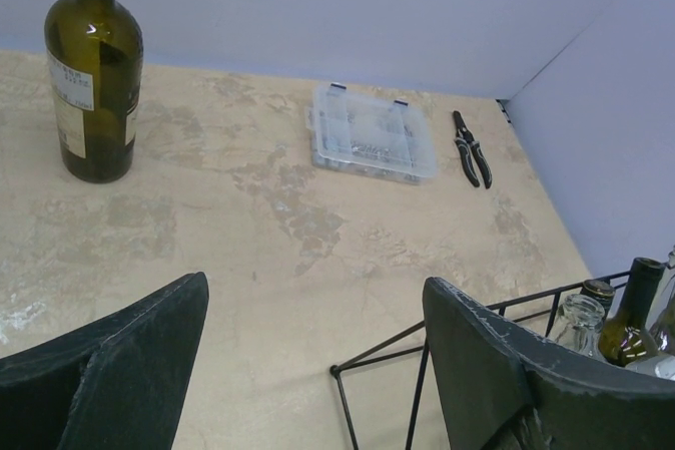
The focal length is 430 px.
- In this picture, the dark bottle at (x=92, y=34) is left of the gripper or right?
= left
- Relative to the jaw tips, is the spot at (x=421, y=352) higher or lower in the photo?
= lower
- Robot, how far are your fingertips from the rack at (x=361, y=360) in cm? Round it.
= 41
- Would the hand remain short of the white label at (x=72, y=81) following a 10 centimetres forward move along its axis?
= yes
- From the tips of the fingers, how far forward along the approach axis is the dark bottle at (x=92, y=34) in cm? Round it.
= 25
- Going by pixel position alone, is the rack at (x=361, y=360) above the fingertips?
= no
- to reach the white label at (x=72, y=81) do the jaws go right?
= no
